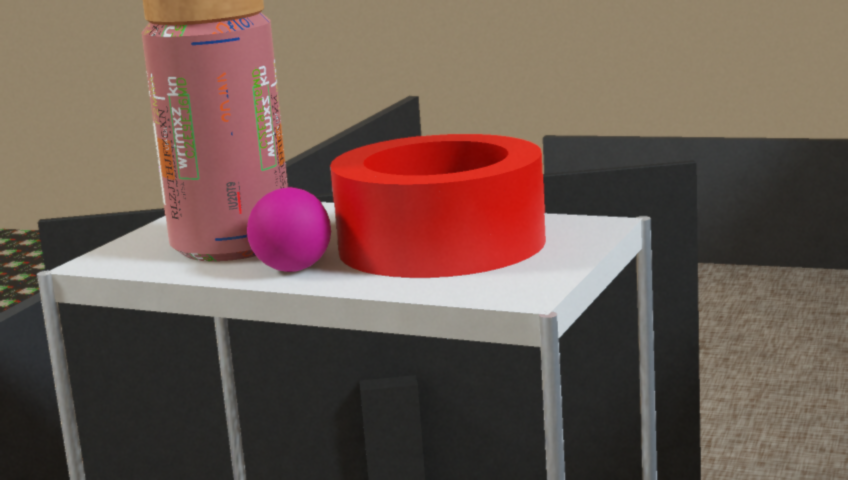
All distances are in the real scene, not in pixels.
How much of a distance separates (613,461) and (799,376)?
688mm

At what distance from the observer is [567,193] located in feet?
4.22

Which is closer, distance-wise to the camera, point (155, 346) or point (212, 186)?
point (212, 186)

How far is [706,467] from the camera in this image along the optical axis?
1.71m

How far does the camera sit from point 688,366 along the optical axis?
4.418 ft

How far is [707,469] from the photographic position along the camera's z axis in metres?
1.70

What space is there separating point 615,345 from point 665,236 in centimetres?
11.9

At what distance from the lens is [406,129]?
8.412 feet

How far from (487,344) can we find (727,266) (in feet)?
4.05

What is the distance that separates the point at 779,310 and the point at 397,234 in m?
1.67

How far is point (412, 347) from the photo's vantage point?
131.7cm

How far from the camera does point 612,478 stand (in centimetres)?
137.4

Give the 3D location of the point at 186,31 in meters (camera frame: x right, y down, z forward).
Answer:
(-0.120, -0.105, 0.685)

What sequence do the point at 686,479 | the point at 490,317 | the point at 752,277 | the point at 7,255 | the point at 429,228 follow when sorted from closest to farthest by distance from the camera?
the point at 490,317 → the point at 429,228 → the point at 686,479 → the point at 752,277 → the point at 7,255

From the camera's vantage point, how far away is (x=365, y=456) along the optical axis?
4.412 ft

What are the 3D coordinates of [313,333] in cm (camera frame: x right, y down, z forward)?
(-10.6, 9.0, 130.4)

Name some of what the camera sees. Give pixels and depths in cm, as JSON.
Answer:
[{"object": "jar", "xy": [213, 120], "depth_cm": 69.6}]

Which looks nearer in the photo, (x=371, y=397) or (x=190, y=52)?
(x=190, y=52)
